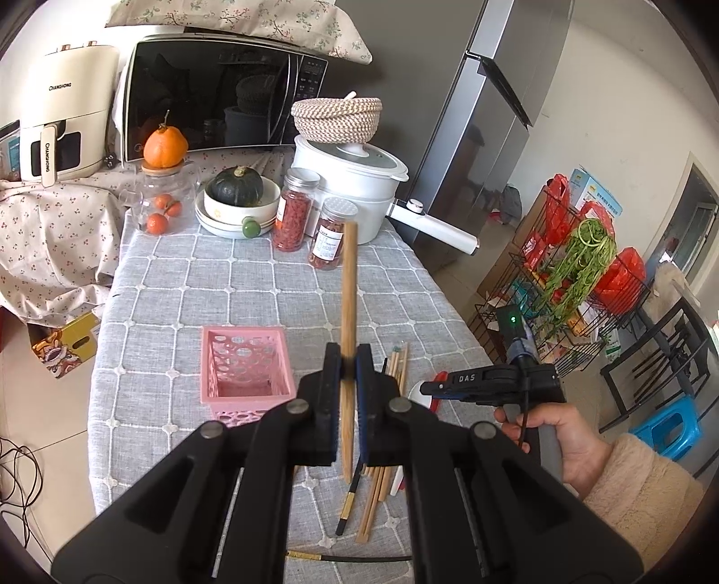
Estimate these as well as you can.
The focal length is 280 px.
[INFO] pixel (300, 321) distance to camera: 15.5 in
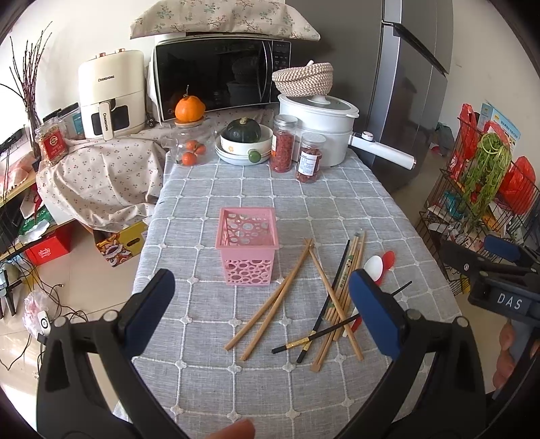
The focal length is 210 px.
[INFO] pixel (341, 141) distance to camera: 20.2 in
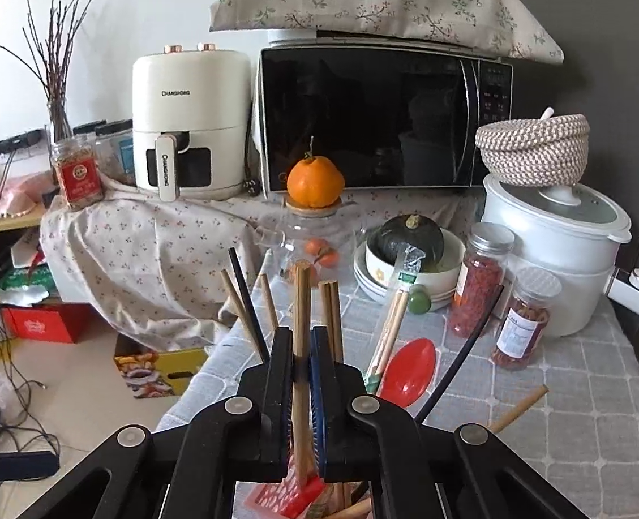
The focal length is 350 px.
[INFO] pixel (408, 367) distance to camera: 6.9 in
